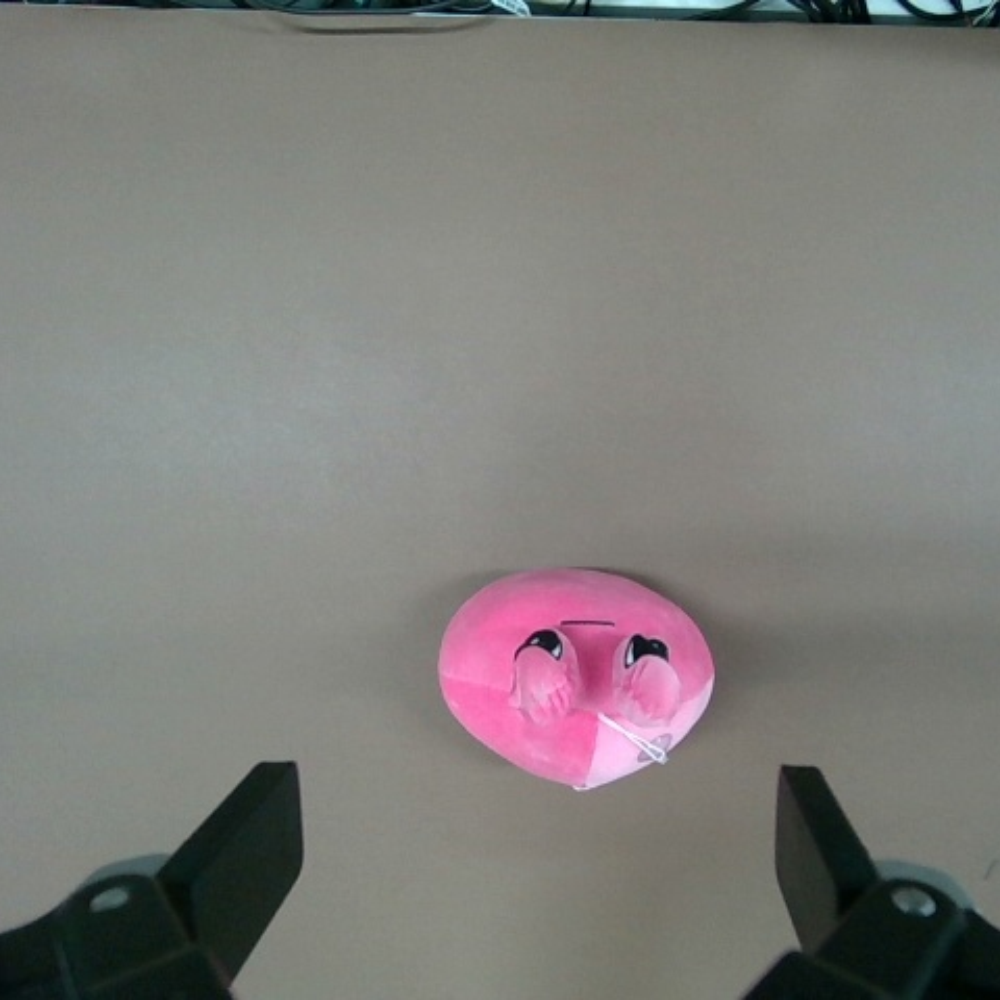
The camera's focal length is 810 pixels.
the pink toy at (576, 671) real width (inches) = 6.8
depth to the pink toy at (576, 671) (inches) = 18.9
